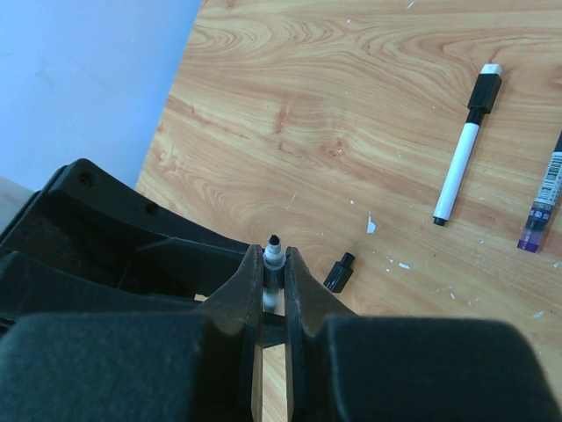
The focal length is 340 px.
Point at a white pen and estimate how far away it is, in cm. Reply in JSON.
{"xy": [485, 92], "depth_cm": 22.1}
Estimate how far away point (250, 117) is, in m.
0.42
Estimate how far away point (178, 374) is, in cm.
3.1
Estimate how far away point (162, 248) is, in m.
0.17
